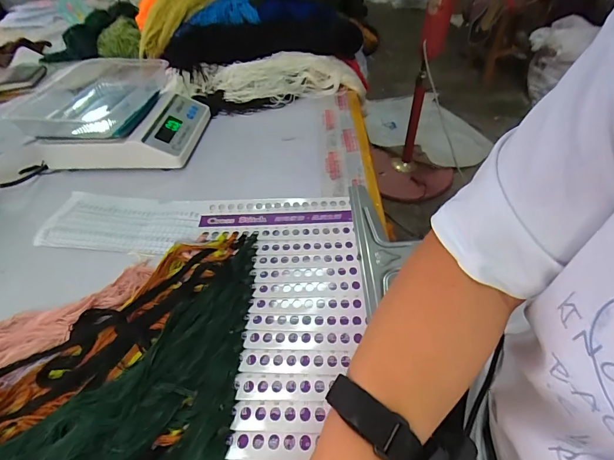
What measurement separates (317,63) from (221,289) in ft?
1.95

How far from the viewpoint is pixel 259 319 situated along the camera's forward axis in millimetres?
410

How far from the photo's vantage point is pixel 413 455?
246 millimetres

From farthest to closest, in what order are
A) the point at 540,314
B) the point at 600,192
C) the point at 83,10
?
the point at 83,10 → the point at 540,314 → the point at 600,192

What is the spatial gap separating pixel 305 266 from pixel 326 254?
34 millimetres

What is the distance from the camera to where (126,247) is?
0.51 m

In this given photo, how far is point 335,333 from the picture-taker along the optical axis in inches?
15.45

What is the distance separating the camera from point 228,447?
1.043ft

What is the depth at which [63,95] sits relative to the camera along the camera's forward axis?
2.681 ft

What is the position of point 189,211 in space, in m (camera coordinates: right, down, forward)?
(-0.173, -0.027, 0.551)

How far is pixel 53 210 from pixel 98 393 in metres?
0.34

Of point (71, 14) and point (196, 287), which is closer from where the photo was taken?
point (196, 287)

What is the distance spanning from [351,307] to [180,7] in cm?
77.5

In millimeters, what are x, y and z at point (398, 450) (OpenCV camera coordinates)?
(58, 141, 238)

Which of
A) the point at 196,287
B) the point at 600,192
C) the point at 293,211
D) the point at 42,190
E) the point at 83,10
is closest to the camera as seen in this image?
the point at 600,192

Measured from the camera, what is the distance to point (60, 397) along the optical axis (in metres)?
0.35

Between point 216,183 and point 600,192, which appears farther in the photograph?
point 216,183

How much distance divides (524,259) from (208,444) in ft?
0.93

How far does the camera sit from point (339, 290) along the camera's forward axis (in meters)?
0.43

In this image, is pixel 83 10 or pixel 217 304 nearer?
pixel 217 304

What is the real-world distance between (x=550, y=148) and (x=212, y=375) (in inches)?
12.76

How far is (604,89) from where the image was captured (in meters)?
0.19

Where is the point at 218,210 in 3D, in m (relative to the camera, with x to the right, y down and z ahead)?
(-0.128, -0.028, 0.543)
